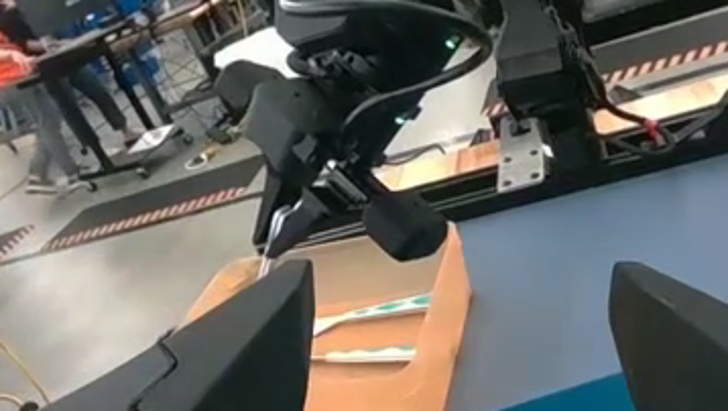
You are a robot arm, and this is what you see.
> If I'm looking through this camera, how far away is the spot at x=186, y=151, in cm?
465.1cm
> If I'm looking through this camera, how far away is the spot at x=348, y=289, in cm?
63.5cm
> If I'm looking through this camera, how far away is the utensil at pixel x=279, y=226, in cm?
46.0cm
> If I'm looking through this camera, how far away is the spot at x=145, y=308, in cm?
288.7cm
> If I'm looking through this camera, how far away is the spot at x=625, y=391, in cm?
34.8cm
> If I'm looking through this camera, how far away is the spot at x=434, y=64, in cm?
40.3cm
